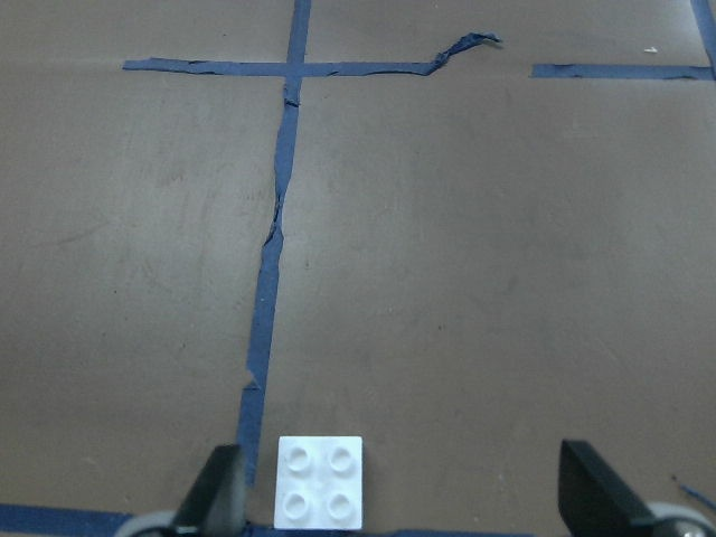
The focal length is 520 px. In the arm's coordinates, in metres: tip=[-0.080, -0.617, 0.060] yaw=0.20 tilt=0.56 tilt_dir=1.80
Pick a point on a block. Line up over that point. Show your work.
Block: at (319, 476)
Spot straight below the gripper: (393, 471)
Offset right in the image: about -0.028 m
Offset up in the image: about -0.002 m
Image right, in the arm's axes = (cos(yaw), sin(yaw)) = (cos(0.20), sin(0.20)) = (0.980, 0.199)
Image up, in the arm's axes = (-sin(yaw), cos(yaw)) = (-0.199, 0.980)
Move = offset right * image right + offset up * image up = -0.028 * (0.980, 0.199) + (-0.002) * (-0.199, 0.980) = (-0.027, -0.008) m
New position = tip + move = (-0.080, -0.617) + (-0.027, -0.008) = (-0.107, -0.625) m
Distance to move = sqrt((-0.027)^2 + (-0.008)^2) = 0.028 m
Lined up to begin with (within 0.02 m)? 0.028 >= 0.02, so no
